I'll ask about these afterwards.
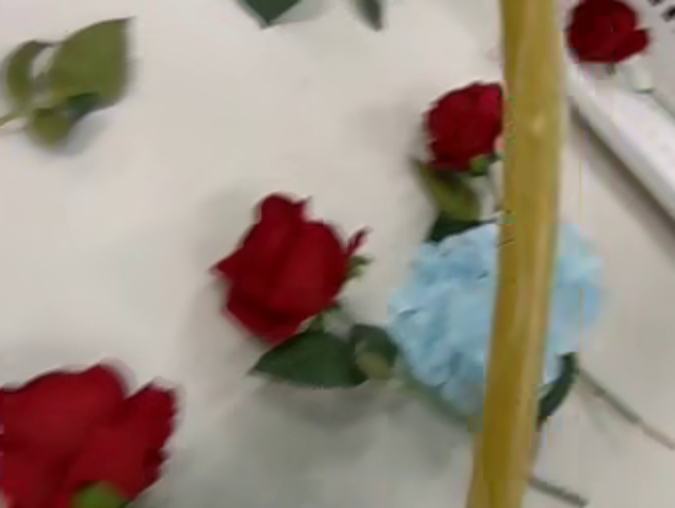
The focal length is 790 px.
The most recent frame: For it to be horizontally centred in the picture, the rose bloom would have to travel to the left.
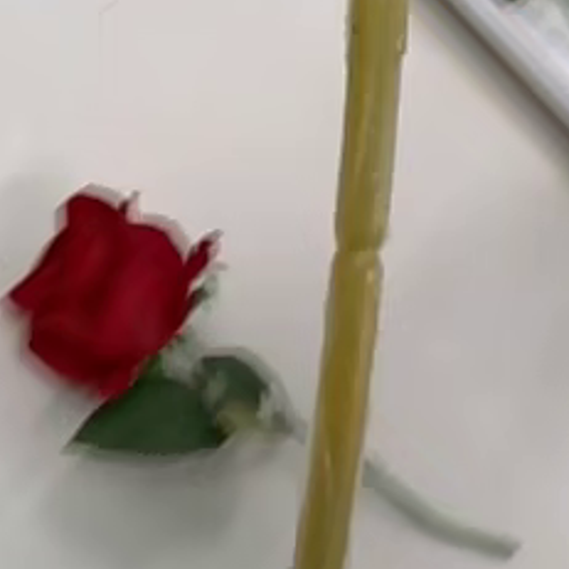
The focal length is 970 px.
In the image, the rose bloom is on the left.
